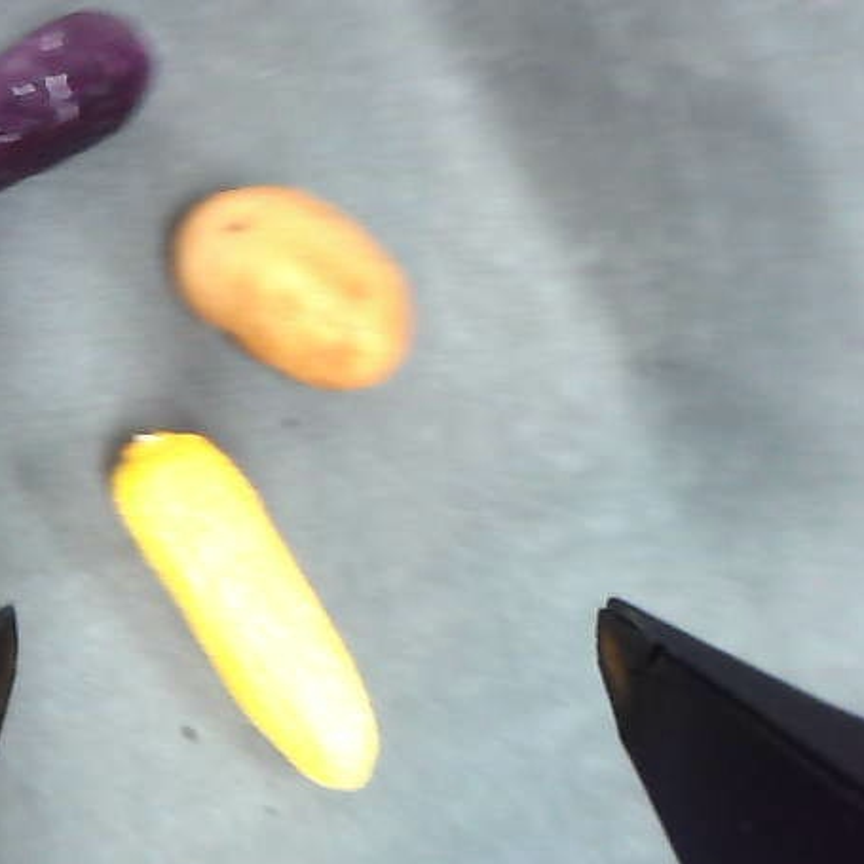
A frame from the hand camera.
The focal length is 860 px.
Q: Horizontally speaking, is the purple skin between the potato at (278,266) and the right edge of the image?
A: no
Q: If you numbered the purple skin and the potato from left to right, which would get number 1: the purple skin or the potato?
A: the purple skin
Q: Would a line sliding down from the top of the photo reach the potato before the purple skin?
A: no
